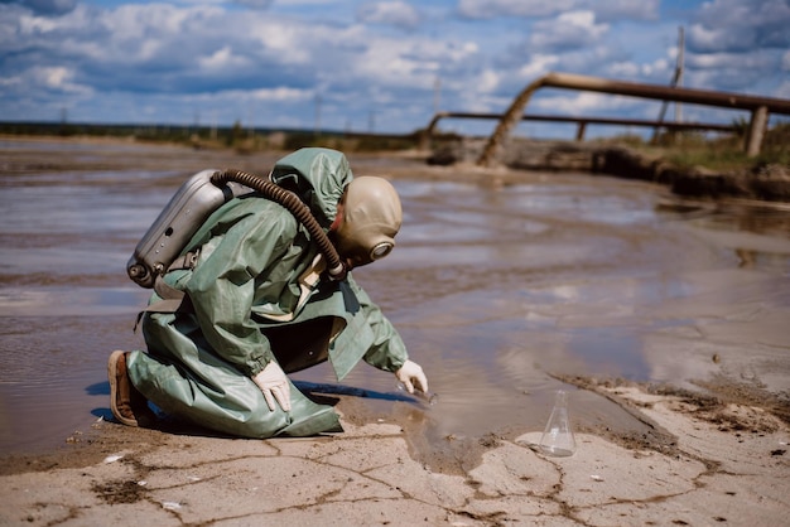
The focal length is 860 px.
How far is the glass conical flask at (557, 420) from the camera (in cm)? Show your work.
Edge pixels: (565, 391), (544, 454)
True size ≈ 27.0 cm
Apparent size = √((565 - 544)² + (454 - 391)²) = 66 px
Depth = focal length · true size / apparent size = 860 · 27.0 / 66 = 351.8 cm
